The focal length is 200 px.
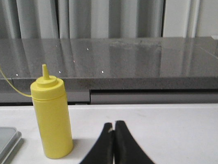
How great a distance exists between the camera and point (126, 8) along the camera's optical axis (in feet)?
3.787

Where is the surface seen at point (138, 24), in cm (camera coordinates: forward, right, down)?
(115.4, 17.0, -32.9)

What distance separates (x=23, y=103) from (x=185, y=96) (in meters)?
0.515

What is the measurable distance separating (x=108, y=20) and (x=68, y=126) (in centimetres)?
84.3

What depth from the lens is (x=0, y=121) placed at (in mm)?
574

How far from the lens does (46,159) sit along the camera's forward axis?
432mm

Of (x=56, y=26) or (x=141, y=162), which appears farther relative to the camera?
(x=56, y=26)

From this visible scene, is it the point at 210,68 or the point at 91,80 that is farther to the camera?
the point at 210,68

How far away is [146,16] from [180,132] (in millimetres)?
821

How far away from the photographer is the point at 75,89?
0.635 meters

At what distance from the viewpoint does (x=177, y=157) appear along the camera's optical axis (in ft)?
1.397

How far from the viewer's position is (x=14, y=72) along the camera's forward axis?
658 mm

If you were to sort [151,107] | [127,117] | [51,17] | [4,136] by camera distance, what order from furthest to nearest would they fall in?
[51,17], [151,107], [127,117], [4,136]

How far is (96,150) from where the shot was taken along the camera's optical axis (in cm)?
8.2

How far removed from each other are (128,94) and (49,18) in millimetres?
749

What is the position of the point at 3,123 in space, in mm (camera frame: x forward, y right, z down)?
(567, -290, 113)

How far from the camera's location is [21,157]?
0.441 meters

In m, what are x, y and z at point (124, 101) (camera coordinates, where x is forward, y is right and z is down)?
(0.645, 0.048, 0.062)

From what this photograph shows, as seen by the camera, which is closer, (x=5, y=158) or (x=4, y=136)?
(x=5, y=158)

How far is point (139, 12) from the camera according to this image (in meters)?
1.125

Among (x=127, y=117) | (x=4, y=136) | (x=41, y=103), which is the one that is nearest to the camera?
(x=41, y=103)

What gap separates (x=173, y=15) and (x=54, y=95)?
0.950 meters

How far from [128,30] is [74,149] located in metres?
0.882
